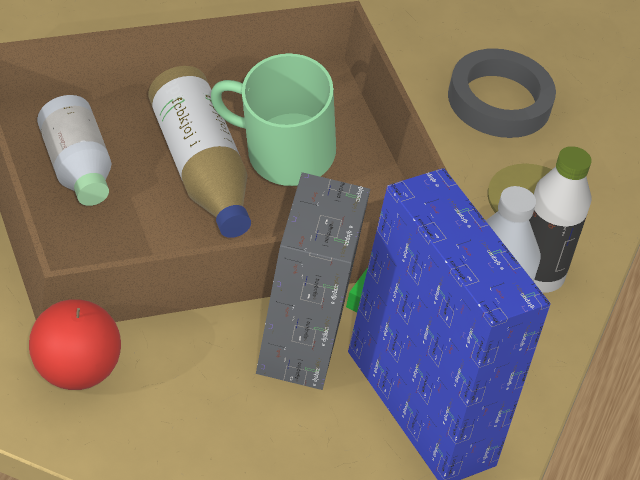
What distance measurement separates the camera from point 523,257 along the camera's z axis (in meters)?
1.83

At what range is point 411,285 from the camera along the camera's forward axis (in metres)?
1.80

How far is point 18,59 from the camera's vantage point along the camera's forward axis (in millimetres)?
2063

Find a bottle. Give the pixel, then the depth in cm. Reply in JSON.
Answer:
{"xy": [560, 215], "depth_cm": 195.5}

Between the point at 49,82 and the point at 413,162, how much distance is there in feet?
1.19

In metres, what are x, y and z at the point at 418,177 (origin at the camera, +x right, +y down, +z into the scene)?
(0.082, -0.052, 1.800)

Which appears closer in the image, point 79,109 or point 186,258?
point 186,258

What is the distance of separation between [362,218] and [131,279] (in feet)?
0.72

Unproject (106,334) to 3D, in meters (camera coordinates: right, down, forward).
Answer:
(-0.182, 0.081, 1.834)

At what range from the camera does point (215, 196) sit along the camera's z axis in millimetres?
1992

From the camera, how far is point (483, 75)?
2.23 metres

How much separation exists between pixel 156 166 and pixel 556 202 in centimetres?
39.1

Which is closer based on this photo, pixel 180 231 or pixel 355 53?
pixel 180 231

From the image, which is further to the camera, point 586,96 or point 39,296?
point 586,96

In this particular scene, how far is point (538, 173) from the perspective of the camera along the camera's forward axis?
2.14 meters

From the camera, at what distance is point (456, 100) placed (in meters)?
2.18

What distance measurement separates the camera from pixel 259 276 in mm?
1950

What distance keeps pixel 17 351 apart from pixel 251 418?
0.21m
